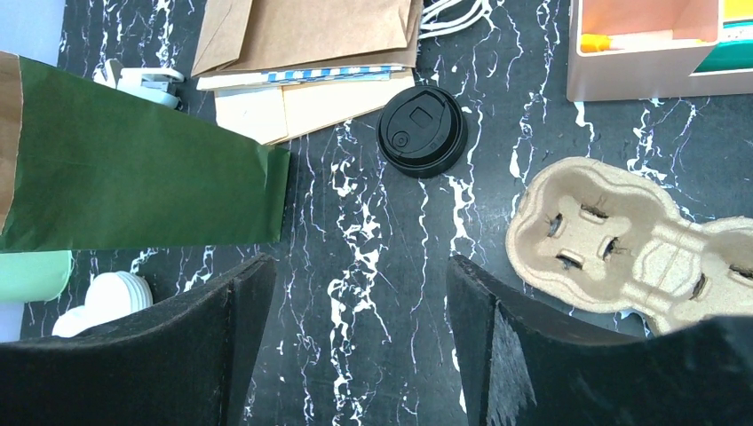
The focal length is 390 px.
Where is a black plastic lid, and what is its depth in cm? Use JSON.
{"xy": [422, 129], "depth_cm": 36.7}
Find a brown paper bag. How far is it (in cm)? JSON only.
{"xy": [262, 35], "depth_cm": 45.7}
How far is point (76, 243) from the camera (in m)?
0.249
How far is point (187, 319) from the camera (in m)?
0.083
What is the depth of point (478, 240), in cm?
37.5
